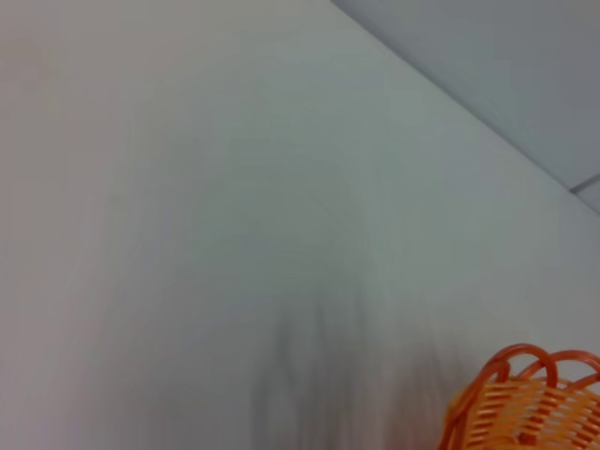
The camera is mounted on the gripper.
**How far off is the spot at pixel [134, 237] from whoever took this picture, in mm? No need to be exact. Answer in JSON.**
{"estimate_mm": 226}

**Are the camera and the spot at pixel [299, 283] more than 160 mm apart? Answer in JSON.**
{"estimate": true}

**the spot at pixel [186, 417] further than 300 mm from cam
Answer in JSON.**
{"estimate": false}

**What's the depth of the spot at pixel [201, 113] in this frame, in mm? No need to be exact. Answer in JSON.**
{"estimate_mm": 279}

